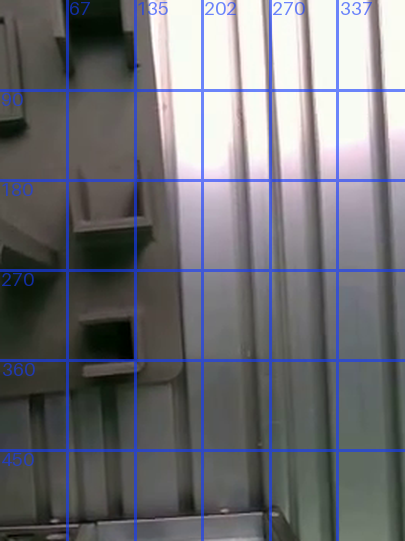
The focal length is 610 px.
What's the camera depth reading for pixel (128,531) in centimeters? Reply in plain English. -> 31.3cm from the camera.
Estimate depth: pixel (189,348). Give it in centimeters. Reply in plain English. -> I'd estimate 33.3cm.
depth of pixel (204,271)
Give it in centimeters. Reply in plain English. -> I'd estimate 33.7cm.
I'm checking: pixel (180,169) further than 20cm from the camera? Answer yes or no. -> yes
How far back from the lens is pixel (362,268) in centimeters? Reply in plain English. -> 34.3cm, roughly.
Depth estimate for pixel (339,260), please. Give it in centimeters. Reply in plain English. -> Approximately 34.2cm.
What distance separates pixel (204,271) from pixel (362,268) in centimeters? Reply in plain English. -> Just about 8.8cm.
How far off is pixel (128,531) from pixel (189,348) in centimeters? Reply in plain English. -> It's about 10.4cm.
